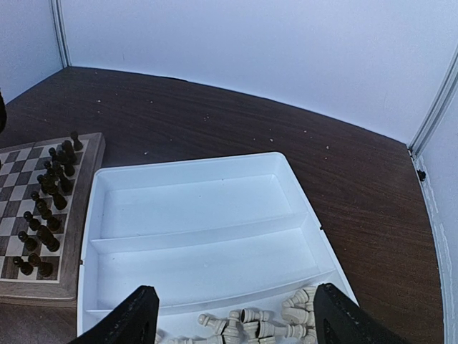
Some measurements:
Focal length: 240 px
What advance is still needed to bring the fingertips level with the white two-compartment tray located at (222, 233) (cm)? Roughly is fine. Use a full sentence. Only counting the approach direction, the white two-compartment tray located at (222, 233) is forward of the fingertip plane by 16 cm.
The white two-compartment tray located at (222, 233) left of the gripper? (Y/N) Y.
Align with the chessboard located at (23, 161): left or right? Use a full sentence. Horizontally, the chessboard located at (23, 161) is offset from the gripper to the left.
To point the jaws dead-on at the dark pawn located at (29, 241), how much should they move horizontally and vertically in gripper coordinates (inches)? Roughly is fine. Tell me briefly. Go 10 in left and 3 in down.
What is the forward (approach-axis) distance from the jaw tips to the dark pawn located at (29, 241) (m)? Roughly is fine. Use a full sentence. In the gripper's forward direction, the gap from the tips to the dark pawn located at (29, 241) measures 0.10 m.
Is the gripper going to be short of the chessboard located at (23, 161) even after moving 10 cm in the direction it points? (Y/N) Y.
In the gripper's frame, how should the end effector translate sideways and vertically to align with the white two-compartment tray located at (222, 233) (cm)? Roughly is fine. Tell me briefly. You'd move 1 cm left and 9 cm down.
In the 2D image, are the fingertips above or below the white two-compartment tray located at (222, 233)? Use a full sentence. The fingertips appear below the white two-compartment tray located at (222, 233) in the 2D image.
